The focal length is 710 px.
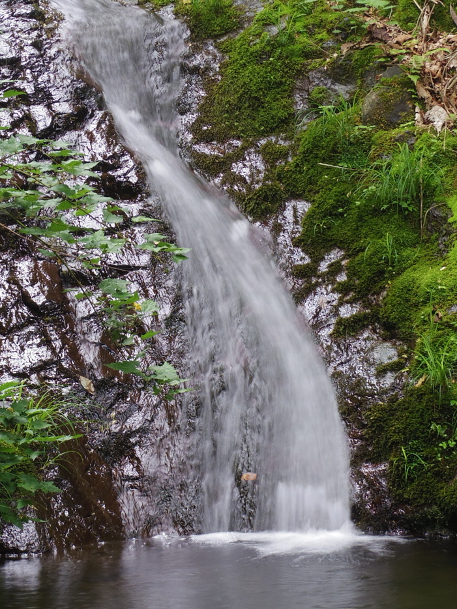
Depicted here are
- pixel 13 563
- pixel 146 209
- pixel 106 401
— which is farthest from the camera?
pixel 146 209

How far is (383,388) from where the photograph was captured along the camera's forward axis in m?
4.77

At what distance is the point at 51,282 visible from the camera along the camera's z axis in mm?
5050

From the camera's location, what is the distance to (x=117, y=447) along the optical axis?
4.55 metres

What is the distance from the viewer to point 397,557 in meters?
3.78

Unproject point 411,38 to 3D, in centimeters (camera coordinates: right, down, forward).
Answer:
(158, -231, 643)

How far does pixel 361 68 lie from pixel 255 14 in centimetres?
139

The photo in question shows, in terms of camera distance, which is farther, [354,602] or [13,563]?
[13,563]

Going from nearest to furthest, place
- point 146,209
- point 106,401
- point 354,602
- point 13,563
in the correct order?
point 354,602 < point 13,563 < point 106,401 < point 146,209

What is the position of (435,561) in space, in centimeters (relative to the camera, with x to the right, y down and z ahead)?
(108, 135, 370)

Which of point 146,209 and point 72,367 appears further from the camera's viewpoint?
point 146,209

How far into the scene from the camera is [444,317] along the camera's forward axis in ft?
15.8

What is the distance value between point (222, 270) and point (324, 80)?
221 centimetres

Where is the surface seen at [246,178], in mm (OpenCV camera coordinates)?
(149, -1088, 6255)

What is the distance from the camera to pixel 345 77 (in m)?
6.55

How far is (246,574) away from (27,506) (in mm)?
1320

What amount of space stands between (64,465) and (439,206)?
327cm

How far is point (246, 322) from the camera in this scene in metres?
5.26

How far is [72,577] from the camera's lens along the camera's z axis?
3.55 m

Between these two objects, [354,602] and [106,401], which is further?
[106,401]

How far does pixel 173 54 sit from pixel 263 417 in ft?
13.5

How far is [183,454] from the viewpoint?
15.2 ft

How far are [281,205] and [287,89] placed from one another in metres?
1.27
